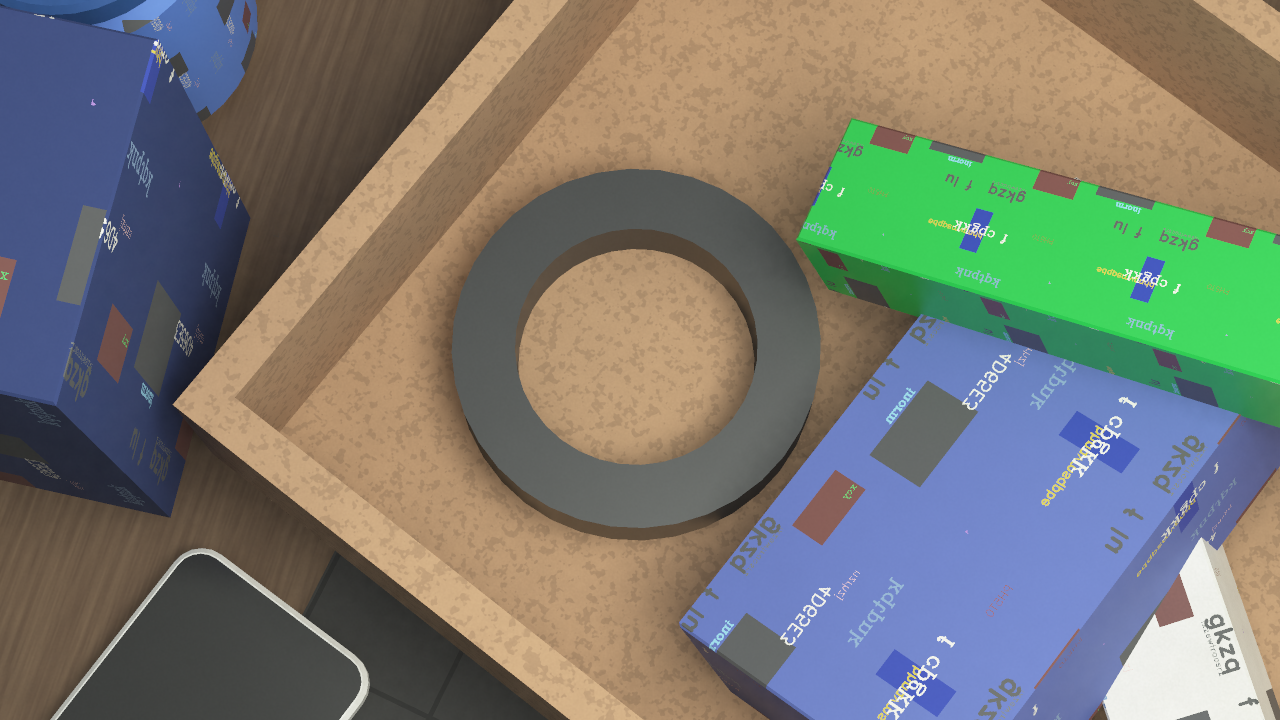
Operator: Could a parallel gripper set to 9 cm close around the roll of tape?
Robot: no
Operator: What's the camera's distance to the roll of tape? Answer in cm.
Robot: 84.1 cm
